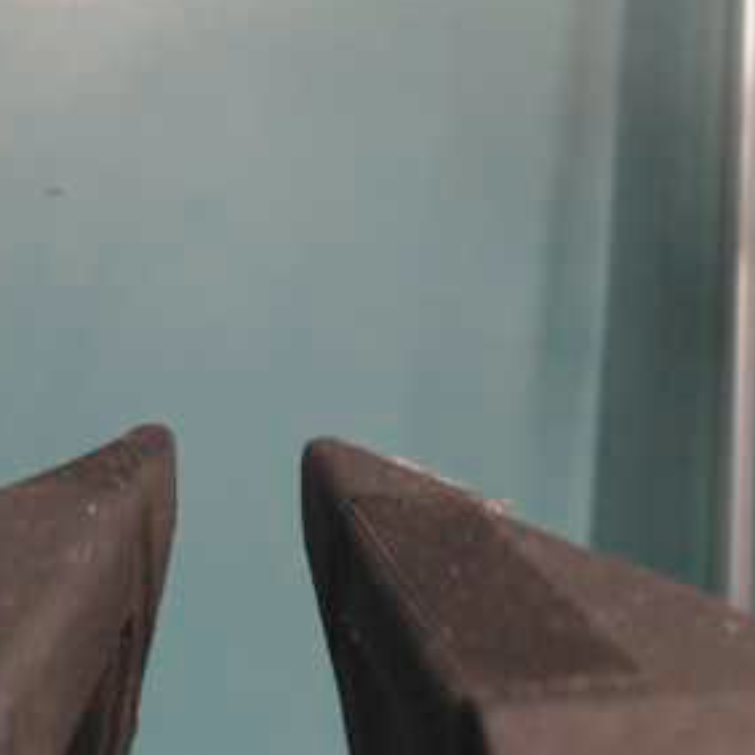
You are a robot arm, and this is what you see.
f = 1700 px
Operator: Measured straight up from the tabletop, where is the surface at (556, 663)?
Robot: 21.2 cm
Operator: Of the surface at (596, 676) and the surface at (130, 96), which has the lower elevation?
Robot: the surface at (130, 96)
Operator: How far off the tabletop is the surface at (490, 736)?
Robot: 21.6 cm
